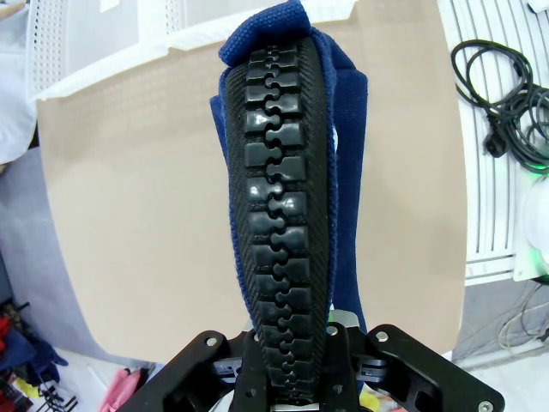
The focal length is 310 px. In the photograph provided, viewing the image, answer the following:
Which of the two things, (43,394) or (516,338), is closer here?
(516,338)

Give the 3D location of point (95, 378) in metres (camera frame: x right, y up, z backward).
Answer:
(-1.451, -1.349, -1.942)

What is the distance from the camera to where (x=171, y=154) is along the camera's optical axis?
0.361 metres

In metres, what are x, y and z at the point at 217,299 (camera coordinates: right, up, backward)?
(-0.078, -0.116, -0.394)

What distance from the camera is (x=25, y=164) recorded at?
1566 mm

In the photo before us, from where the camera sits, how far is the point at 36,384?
6.274ft

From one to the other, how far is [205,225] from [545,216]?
1.685ft

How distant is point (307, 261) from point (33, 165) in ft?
7.147

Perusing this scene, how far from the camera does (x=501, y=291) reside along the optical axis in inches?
44.20

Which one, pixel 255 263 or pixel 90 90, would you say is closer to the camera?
pixel 255 263

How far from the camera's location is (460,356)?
1.239 metres

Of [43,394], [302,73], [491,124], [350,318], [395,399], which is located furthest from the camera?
[43,394]

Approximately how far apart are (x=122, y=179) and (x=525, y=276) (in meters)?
0.673

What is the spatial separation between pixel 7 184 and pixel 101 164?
215.4cm

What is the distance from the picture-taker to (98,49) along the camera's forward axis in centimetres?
34.5

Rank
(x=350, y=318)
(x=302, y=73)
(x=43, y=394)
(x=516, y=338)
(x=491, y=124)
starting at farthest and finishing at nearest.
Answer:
1. (x=43, y=394)
2. (x=516, y=338)
3. (x=491, y=124)
4. (x=350, y=318)
5. (x=302, y=73)

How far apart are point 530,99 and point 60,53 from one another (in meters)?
0.735

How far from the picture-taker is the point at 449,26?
0.373m

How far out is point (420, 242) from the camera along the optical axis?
33.0 centimetres

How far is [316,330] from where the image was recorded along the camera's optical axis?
0.074 metres

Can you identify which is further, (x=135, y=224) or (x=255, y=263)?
(x=135, y=224)

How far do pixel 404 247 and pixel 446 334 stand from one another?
5.72 inches

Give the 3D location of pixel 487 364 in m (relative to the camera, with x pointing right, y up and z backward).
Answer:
(1.092, -0.793, -1.203)
